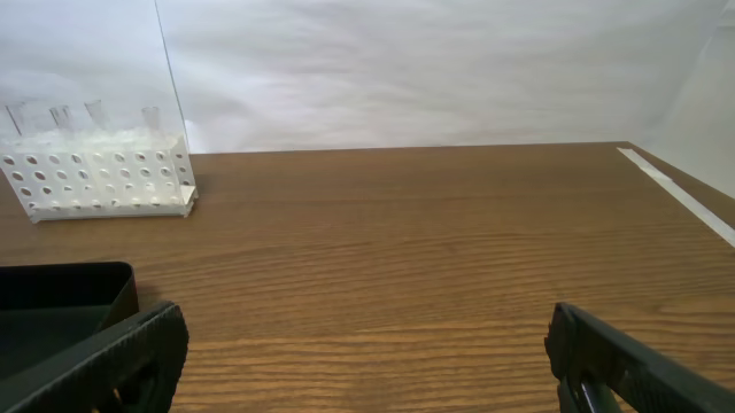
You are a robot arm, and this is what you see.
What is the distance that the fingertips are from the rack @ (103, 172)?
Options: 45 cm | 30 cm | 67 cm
45 cm
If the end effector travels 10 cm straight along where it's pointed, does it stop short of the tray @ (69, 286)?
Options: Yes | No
Yes
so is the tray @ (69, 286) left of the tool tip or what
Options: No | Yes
Yes
